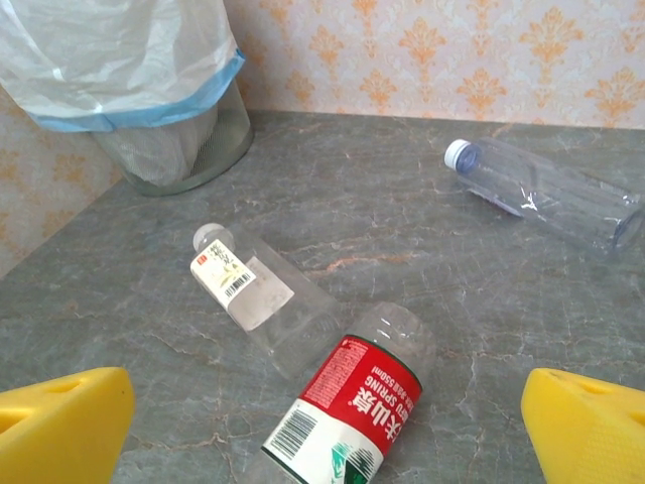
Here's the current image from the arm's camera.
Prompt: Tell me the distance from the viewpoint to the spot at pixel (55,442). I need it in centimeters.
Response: 6.9 cm

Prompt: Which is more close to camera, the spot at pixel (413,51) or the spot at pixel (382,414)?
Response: The spot at pixel (382,414)

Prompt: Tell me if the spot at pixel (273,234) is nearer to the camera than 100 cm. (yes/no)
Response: Yes

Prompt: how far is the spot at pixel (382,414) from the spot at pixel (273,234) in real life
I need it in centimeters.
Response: 26.0 cm

